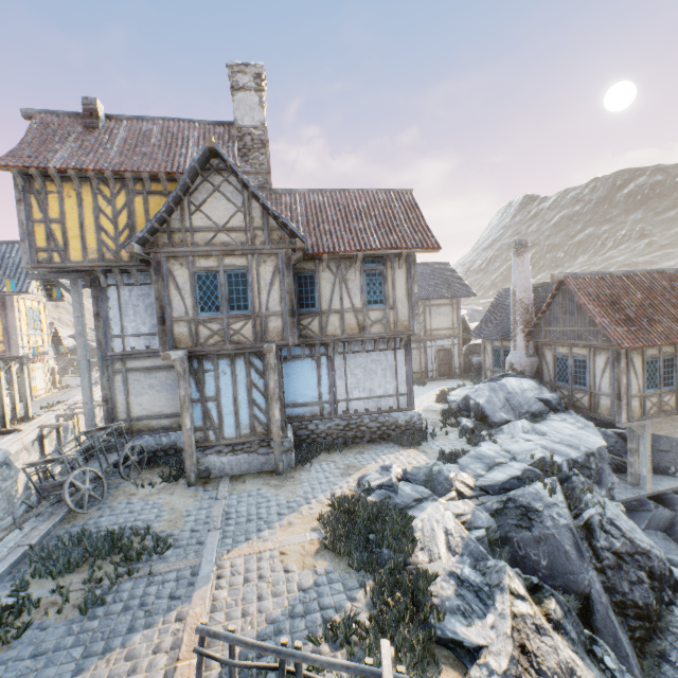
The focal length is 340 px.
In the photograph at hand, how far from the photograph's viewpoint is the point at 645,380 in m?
13.3

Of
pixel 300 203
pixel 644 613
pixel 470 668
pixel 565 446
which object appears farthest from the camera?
pixel 300 203

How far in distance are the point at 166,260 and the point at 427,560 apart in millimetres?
10098

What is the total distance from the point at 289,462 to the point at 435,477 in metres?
4.68

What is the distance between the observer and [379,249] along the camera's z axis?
1183cm

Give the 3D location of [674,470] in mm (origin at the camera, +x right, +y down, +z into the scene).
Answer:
(14836, 5836, 15000)

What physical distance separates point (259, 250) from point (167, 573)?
8269 mm

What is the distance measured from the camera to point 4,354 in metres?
16.6

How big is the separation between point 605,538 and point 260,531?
8.11 meters

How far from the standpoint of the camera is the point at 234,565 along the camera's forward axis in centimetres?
669

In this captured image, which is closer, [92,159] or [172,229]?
[172,229]

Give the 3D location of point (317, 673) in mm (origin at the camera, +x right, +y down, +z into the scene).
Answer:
(-289, 4444, 4508)

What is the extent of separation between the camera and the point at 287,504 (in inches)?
346

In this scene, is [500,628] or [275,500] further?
[275,500]

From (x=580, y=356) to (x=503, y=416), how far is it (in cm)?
470

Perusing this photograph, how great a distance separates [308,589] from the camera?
596 centimetres

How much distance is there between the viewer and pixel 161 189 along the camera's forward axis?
38.0ft

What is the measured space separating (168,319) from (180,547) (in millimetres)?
6034

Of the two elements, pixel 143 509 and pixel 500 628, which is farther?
pixel 143 509

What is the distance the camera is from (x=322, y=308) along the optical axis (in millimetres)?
12008

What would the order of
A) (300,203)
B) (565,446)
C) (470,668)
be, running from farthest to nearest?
(300,203)
(565,446)
(470,668)

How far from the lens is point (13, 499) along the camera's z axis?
15.1 metres

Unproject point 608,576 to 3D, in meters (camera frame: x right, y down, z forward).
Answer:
(6.05, 5.34, 7.61)
